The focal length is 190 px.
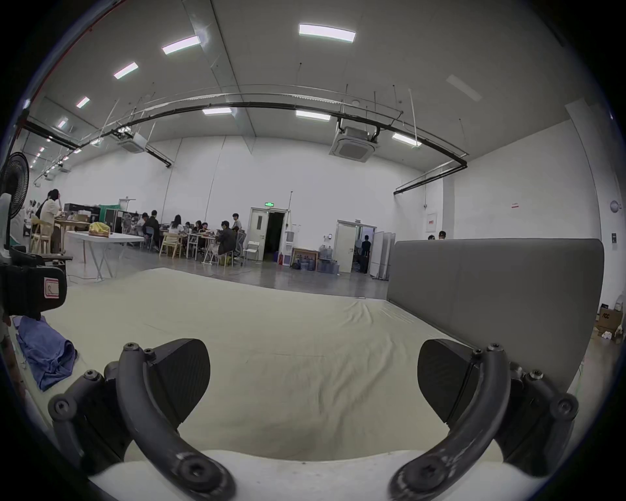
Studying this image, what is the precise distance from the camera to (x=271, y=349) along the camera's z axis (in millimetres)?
560

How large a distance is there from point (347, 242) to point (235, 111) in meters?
6.403

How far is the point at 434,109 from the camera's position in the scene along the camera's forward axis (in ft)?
11.434

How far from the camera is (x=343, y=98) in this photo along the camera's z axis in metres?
4.167

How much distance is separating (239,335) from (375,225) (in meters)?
7.646

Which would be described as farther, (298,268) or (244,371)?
(298,268)

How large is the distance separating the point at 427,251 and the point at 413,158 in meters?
7.891

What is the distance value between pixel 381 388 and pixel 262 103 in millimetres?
4598

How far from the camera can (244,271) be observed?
4.508 m

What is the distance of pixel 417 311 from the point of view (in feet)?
3.404

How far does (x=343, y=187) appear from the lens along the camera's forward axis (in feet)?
24.142

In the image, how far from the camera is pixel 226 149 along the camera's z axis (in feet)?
22.239

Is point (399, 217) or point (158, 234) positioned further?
point (399, 217)

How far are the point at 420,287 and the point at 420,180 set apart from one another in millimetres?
8639

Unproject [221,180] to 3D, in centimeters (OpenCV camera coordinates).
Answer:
(-381.9, -295.6, 682.4)

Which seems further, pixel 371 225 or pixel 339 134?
pixel 371 225

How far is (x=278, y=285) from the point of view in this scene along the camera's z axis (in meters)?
3.764

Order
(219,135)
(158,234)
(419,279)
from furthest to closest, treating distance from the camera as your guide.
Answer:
(219,135) → (158,234) → (419,279)

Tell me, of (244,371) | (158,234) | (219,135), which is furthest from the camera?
(219,135)

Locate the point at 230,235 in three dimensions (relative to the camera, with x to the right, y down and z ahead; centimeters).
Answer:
(-217.3, -40.6, 458.3)

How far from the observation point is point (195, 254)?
15.587ft

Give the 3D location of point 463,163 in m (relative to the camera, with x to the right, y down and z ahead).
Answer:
(4.177, -2.402, 3.630)

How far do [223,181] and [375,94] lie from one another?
644.0cm
